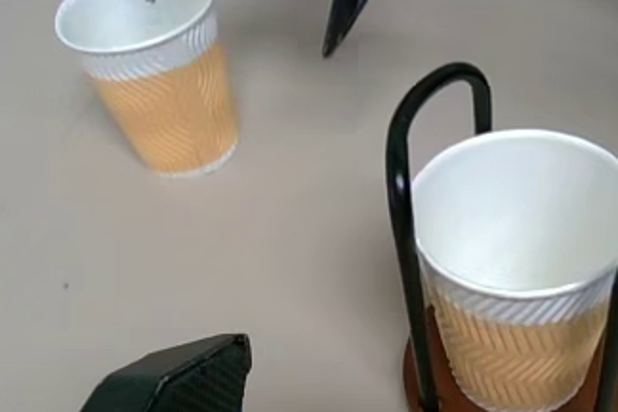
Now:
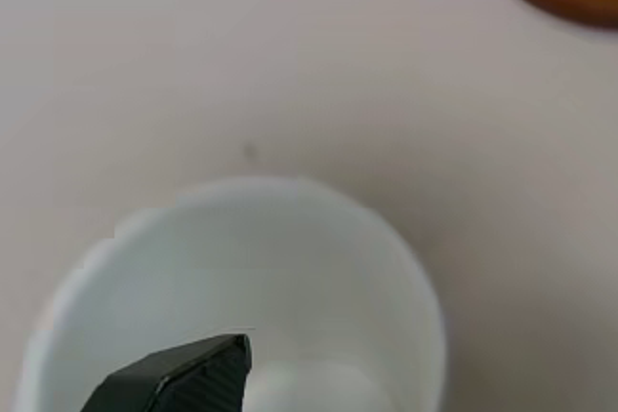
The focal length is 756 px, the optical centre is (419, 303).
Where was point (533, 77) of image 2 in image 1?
out of view
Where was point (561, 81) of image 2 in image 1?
out of view
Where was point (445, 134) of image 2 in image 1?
out of view
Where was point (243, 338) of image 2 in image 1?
on the gripper
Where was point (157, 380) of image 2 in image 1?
on the gripper
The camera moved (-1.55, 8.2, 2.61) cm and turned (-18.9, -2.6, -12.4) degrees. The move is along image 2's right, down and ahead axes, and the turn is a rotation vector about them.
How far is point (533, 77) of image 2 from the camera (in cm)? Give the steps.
Match in image 1: out of view, so can't triangulate
Depth ≈ 24.9 cm
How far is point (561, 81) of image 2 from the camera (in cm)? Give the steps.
Match in image 1: out of view, so can't triangulate
Depth ≈ 24.8 cm
